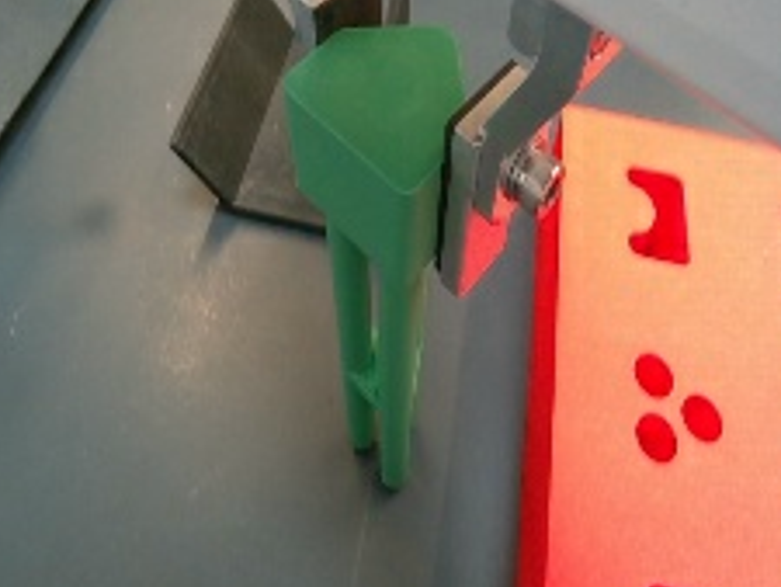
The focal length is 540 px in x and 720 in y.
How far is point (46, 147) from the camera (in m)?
0.329
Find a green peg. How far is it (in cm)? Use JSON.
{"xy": [373, 109], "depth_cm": 13.5}
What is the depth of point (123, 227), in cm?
30.3
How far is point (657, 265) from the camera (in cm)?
23.3
